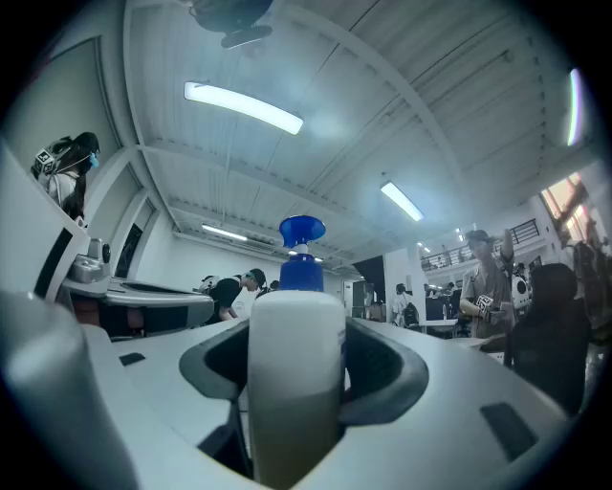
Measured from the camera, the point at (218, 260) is 4.2 m away.
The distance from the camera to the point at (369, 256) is 4.1 m.
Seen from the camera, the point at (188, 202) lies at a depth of 2.7 m.
